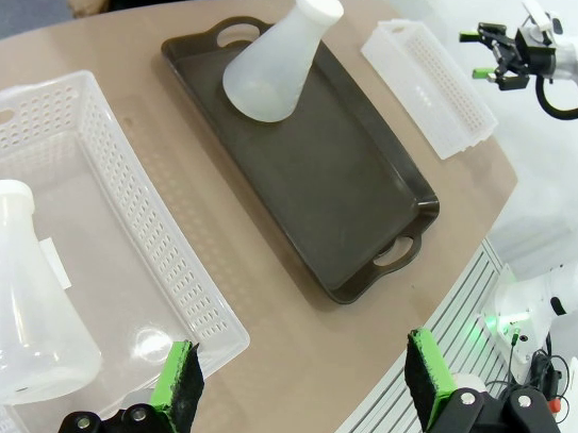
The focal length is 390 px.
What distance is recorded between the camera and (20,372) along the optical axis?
178mm

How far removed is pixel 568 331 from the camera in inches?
55.39

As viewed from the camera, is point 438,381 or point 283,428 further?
point 283,428

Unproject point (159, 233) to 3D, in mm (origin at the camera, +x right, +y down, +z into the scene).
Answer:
(-108, 14, 309)

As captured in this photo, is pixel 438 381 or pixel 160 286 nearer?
pixel 438 381

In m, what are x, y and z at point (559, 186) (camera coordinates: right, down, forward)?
(1.110, -0.137, 1.311)

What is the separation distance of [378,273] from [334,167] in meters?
0.158

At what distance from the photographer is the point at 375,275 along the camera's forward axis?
1.486 feet

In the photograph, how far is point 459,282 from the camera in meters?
0.797

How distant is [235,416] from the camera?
0.326 metres

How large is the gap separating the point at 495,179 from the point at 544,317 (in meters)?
0.345

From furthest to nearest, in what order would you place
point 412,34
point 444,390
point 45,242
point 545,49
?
1. point 412,34
2. point 545,49
3. point 45,242
4. point 444,390

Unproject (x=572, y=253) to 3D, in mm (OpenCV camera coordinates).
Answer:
(1230, 145, 1352)

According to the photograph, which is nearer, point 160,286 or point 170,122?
point 160,286

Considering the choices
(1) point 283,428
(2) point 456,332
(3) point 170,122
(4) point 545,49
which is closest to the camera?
(1) point 283,428

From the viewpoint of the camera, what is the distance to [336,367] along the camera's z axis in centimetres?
40.3

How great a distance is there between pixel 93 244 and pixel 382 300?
1.138 ft

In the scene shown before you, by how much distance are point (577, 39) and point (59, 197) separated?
2.750ft

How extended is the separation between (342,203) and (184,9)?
372 millimetres

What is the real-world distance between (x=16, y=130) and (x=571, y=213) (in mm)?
1753

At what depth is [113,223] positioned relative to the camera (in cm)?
33.9

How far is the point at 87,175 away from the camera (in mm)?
344

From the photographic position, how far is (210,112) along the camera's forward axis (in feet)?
1.482
